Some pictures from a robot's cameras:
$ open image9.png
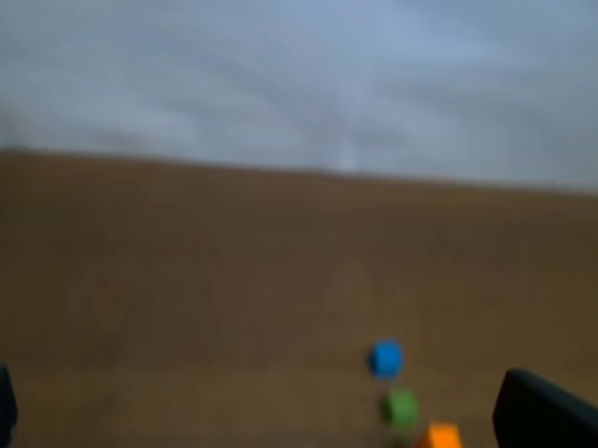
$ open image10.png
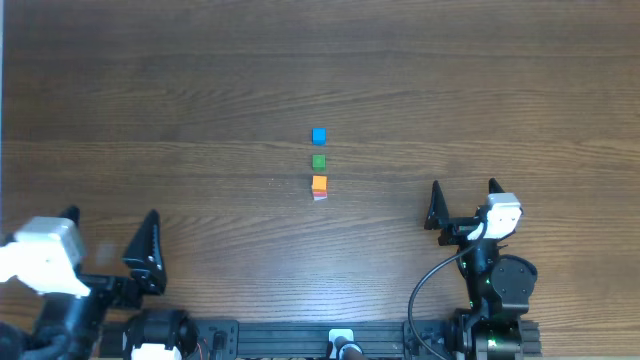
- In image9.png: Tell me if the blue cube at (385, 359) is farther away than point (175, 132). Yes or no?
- no
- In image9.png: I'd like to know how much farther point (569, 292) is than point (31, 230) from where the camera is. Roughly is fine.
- 6 inches
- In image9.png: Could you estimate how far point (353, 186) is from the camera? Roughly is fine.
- 34 inches
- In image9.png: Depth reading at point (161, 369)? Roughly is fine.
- 21 inches
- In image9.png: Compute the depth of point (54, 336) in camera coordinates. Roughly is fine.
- 21 inches
